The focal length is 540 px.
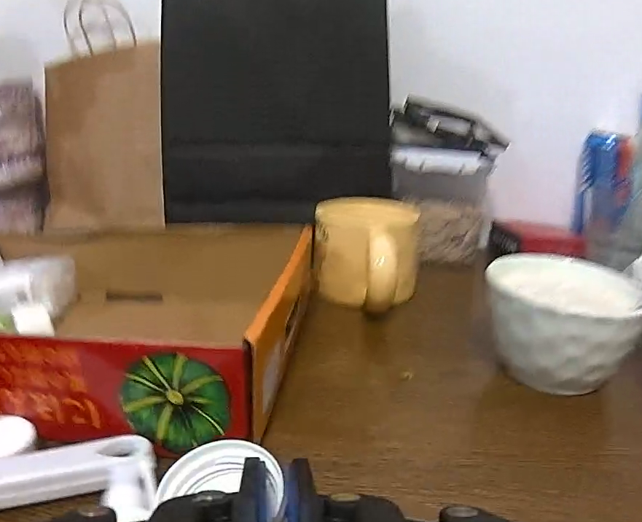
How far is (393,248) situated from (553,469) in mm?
219

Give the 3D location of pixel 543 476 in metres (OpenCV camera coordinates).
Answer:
(0.121, 0.110, 0.255)

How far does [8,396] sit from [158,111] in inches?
17.53

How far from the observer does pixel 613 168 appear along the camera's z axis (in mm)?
581

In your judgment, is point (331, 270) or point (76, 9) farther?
point (76, 9)

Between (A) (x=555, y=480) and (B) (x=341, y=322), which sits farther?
(B) (x=341, y=322)

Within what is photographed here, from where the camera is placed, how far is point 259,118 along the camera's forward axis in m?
0.573

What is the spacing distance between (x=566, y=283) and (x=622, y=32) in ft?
1.402

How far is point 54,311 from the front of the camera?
433 millimetres

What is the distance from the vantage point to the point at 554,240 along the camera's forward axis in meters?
0.576

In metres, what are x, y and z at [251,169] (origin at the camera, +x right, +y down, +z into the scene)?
(-0.075, -0.102, 0.589)

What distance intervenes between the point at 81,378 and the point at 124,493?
0.069 metres

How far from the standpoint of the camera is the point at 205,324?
1.415 feet

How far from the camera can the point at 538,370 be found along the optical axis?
329 millimetres

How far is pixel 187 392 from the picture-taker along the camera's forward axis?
0.249 meters

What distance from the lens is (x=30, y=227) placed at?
69.5cm

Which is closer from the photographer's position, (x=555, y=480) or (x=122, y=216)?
(x=555, y=480)

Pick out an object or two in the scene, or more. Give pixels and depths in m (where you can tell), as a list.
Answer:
- brown wooden worktop (456,421): 0.306 m
- white round lid (212,470)
